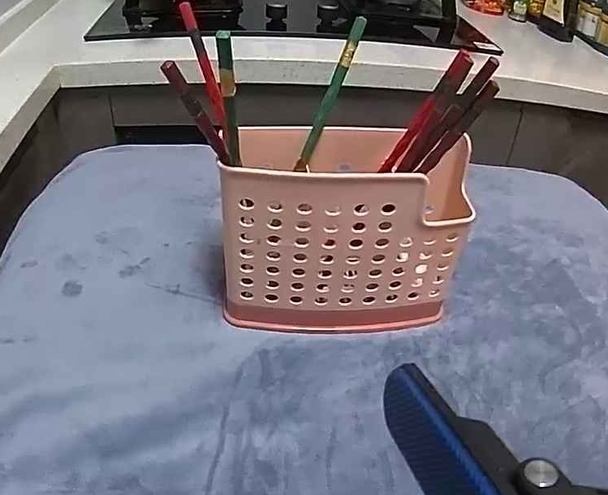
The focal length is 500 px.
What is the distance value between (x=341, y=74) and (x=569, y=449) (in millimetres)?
328

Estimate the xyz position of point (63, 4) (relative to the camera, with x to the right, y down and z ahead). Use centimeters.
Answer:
(-51.1, -55.0, 92.5)

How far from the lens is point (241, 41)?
2.482ft

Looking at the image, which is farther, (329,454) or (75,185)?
(75,185)

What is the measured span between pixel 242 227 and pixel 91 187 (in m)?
0.274

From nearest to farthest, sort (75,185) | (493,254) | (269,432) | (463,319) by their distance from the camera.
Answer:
(269,432)
(463,319)
(493,254)
(75,185)

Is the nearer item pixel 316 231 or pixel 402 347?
pixel 316 231

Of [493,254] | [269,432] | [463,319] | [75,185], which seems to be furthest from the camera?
[75,185]

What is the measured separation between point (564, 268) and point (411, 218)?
0.805 feet

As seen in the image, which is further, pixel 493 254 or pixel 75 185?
pixel 75 185

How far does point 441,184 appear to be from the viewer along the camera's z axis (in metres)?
0.388

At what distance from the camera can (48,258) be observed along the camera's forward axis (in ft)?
1.400

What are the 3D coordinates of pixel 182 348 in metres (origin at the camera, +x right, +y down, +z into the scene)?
(-0.091, 0.078, 0.370)

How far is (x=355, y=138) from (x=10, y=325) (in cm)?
31.9

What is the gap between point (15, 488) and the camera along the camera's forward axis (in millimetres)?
259

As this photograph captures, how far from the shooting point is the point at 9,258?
1.437 feet

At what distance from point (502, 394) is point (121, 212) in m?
0.399

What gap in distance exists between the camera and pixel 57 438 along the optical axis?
0.294 meters

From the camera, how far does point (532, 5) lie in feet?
3.480

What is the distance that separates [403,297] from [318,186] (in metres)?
0.129

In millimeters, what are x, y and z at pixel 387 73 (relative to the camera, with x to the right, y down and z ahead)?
(140, -264, 740)

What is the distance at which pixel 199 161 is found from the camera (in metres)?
0.576

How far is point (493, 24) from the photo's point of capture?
3.332 ft
